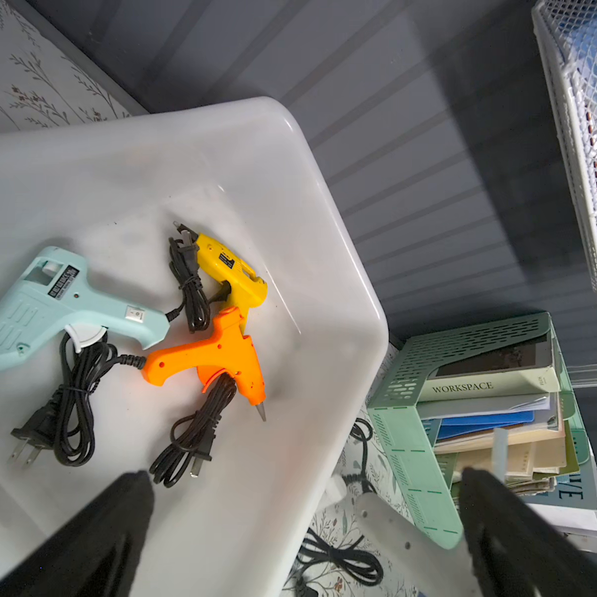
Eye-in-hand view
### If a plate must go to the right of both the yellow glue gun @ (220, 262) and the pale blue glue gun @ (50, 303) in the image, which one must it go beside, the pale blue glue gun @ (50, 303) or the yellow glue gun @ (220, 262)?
the yellow glue gun

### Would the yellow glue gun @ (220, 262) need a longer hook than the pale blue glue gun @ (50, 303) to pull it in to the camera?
yes

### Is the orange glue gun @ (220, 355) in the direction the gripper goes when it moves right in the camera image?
no

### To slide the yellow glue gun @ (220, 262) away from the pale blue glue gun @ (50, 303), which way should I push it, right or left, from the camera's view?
right

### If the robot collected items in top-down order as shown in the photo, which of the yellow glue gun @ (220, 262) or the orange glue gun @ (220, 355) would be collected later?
the orange glue gun

